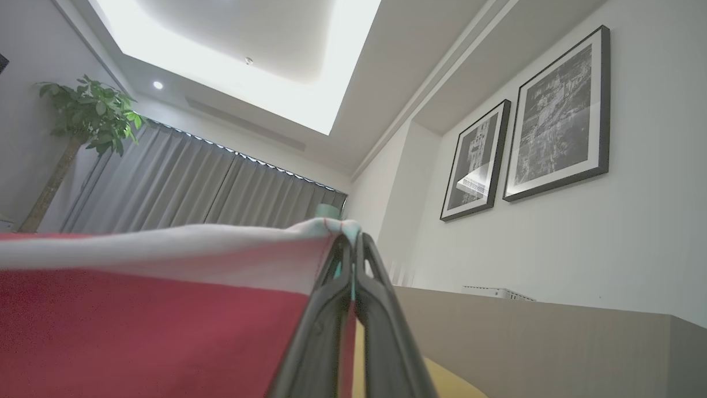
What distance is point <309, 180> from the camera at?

3.89 meters

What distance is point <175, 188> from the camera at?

3.43 meters

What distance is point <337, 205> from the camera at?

3.93 meters

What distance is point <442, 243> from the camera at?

1.61 meters

